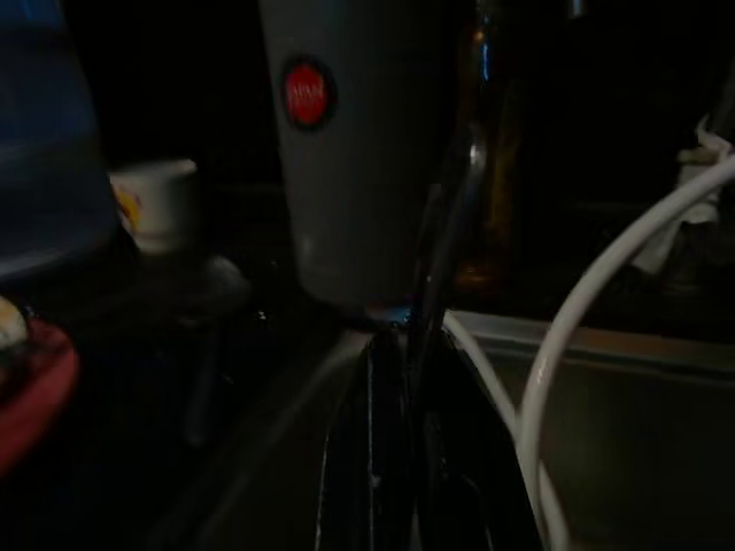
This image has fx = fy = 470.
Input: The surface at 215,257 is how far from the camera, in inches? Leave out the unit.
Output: 19.2
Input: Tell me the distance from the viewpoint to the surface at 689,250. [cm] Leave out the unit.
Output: 30.4
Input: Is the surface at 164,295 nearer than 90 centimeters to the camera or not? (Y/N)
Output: Y
